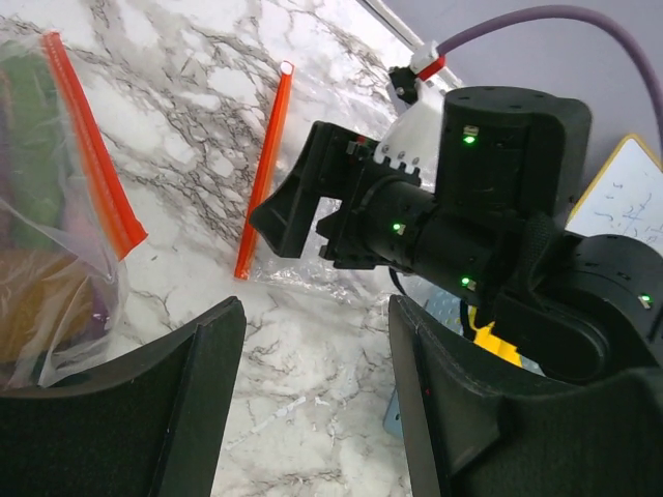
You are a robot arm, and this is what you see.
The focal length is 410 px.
<question>Assess if point (256, 343) is at a larger distance from the camera than point (521, 308).</question>
<answer>Yes.</answer>
<question>Assess if point (271, 483) is at a larger distance from the camera than point (561, 351).</question>
<answer>Yes.</answer>
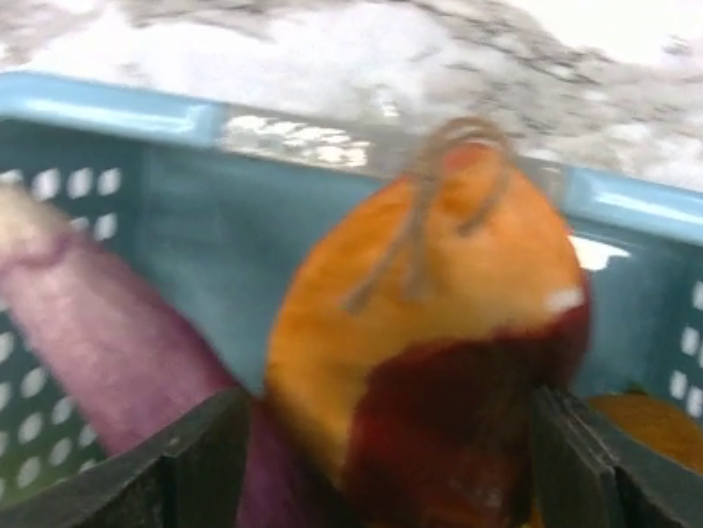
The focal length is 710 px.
<question>Assess if point (191, 496) is at a larger distance from the camera than point (466, 387).</question>
<answer>No.</answer>
<question>Assess if point (252, 414) is at a larger distance from the camera than point (627, 125).</question>
<answer>No.</answer>
